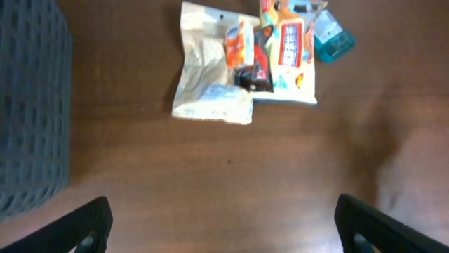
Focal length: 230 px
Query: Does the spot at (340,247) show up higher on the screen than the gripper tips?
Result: nope
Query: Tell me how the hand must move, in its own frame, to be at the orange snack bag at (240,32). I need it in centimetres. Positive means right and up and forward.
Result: 2.8, 4.5, 36.1
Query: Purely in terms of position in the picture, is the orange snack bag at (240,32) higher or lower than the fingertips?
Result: higher
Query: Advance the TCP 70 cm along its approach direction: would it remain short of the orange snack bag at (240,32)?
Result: nope
